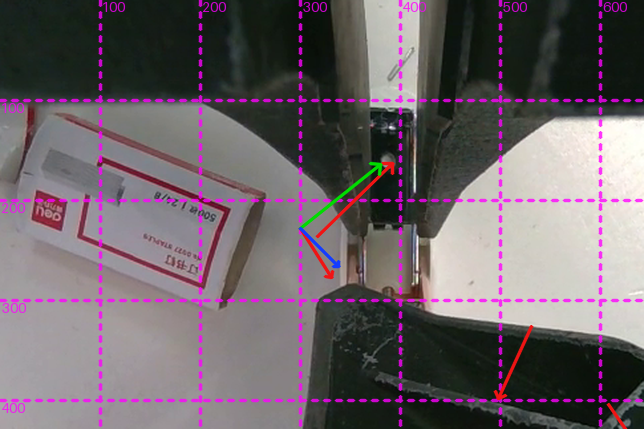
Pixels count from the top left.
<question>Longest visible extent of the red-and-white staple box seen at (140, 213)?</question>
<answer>About 7.1 cm.</answer>
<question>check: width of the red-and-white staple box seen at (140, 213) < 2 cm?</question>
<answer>No.</answer>
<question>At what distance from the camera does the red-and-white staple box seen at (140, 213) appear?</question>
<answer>About 16.8 cm.</answer>
